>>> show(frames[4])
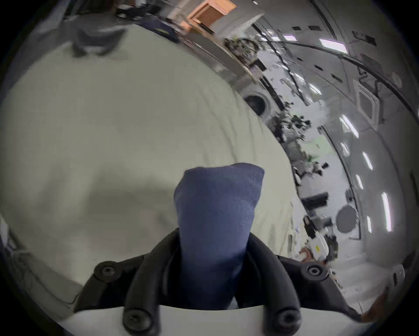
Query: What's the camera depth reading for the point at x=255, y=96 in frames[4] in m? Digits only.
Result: 1.319
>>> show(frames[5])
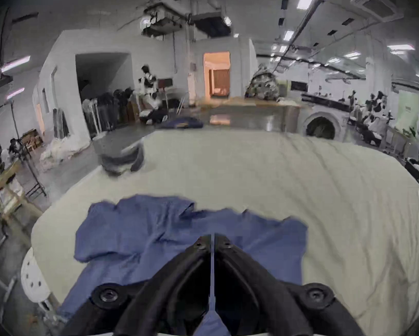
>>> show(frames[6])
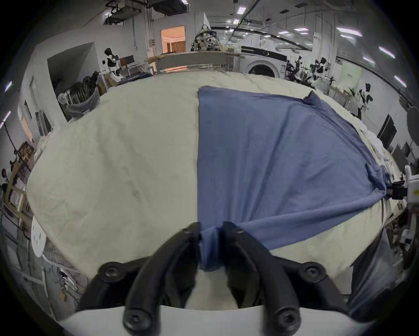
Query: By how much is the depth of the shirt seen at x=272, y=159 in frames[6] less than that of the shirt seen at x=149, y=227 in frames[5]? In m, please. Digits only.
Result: 0.084
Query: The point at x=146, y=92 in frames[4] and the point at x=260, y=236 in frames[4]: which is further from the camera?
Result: point at x=260, y=236 in frames[4]
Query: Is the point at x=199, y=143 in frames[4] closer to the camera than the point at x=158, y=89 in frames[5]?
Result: Yes.
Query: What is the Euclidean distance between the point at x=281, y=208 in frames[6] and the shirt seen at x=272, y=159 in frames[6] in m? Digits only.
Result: 0.082
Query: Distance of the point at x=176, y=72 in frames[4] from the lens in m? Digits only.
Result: 0.368
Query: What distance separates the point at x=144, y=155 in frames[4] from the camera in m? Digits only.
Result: 0.220
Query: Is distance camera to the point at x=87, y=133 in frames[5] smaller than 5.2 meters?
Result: Yes.
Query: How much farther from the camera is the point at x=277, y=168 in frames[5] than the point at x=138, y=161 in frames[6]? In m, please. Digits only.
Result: 0.307
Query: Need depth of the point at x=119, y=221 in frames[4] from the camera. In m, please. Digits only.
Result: 0.155
